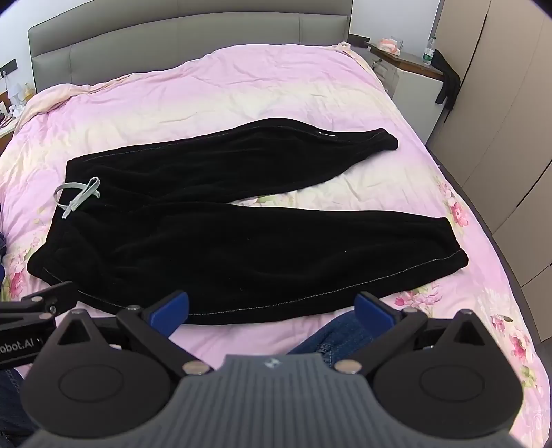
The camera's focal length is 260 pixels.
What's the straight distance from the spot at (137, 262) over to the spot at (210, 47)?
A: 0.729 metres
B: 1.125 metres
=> B
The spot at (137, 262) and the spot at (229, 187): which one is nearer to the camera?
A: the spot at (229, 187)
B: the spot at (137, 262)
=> B
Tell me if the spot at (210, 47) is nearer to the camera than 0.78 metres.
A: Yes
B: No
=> B
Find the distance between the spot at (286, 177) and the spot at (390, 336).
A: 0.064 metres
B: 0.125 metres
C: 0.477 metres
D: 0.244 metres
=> C
